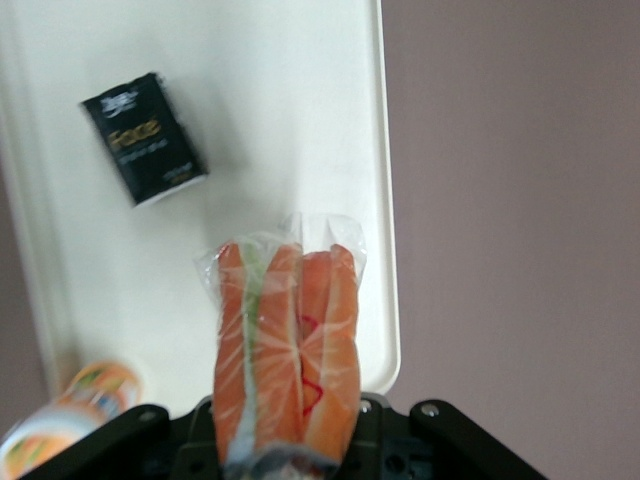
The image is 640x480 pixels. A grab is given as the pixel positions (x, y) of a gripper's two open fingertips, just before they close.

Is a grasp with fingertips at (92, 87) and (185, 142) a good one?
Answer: No

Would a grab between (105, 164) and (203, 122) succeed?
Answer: Yes

